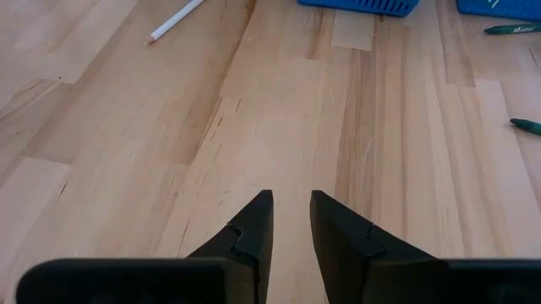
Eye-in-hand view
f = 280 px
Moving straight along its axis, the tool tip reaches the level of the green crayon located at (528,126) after 0.12 m.
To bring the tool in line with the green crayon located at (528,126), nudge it right.
